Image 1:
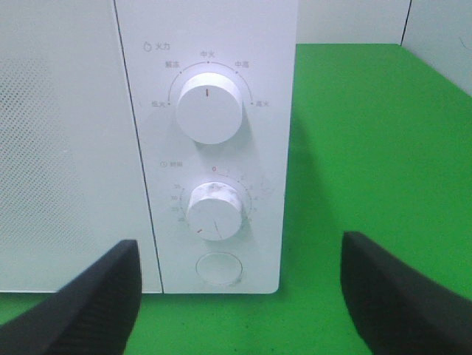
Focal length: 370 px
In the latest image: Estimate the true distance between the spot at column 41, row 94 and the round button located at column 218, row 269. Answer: Estimated: 0.169 metres.
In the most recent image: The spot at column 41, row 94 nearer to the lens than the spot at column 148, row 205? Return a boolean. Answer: True
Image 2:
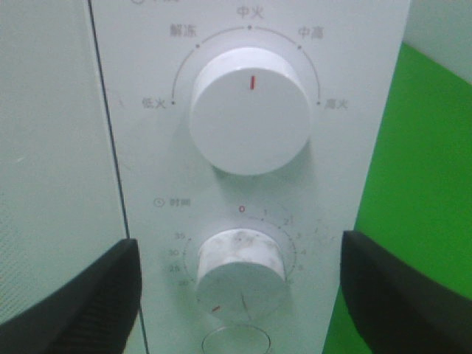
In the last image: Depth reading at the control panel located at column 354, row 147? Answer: Maybe 0.133 metres.
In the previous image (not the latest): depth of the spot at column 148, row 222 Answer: Approximately 0.261 metres.
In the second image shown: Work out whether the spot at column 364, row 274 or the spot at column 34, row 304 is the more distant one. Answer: It would be the spot at column 34, row 304.
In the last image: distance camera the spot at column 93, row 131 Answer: Around 0.125 metres.
